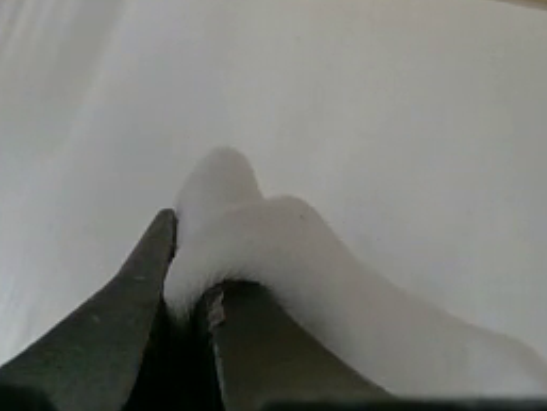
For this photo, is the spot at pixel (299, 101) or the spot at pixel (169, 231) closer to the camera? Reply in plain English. Comparing the spot at pixel (299, 101) and the spot at pixel (169, 231), the smaller distance from the camera belongs to the spot at pixel (169, 231).
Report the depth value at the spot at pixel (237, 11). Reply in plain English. The distance between the lens and the spot at pixel (237, 11) is 0.372 m.
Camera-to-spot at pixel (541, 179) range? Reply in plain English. Measured from the camera, the spot at pixel (541, 179) is 0.334 m away.
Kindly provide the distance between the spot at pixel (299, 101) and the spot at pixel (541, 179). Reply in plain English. Measured in 3D, the distance from the spot at pixel (299, 101) to the spot at pixel (541, 179) is 0.102 m.
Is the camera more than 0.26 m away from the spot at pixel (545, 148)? yep
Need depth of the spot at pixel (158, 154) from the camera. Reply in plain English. The photo places the spot at pixel (158, 154) at a depth of 0.357 m.
